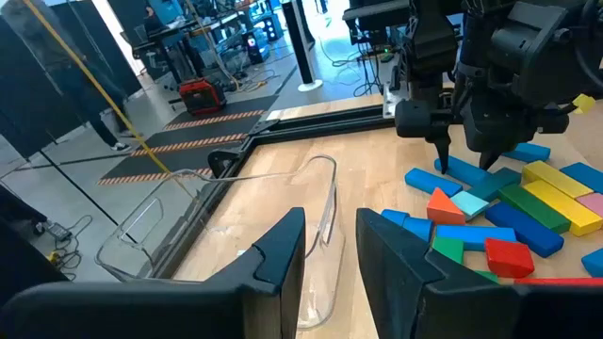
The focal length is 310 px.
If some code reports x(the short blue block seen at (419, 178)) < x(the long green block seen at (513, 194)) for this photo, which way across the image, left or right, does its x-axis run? Right.
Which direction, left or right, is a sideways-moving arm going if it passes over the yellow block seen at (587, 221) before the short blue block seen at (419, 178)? Left.
